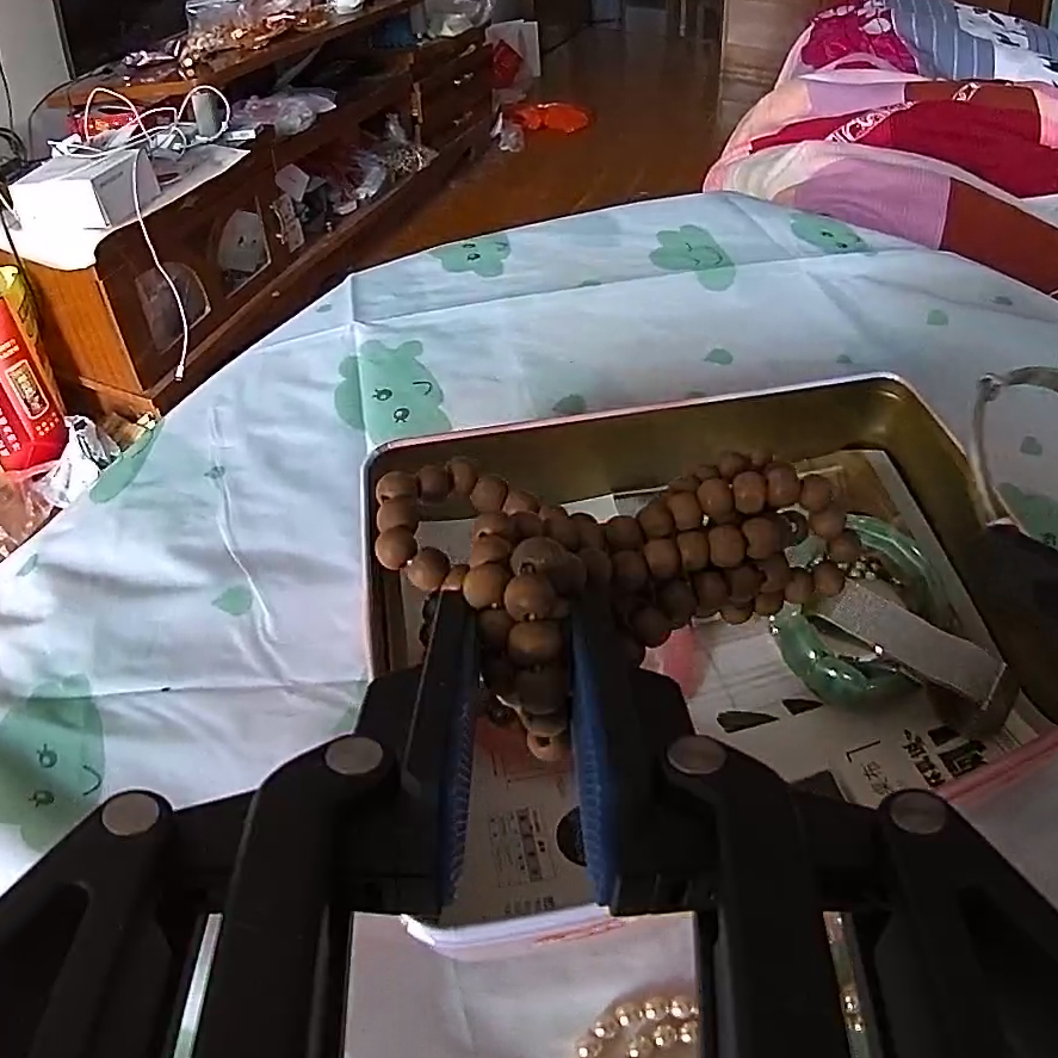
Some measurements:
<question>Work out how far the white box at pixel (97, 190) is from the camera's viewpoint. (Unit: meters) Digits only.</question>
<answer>0.872</answer>
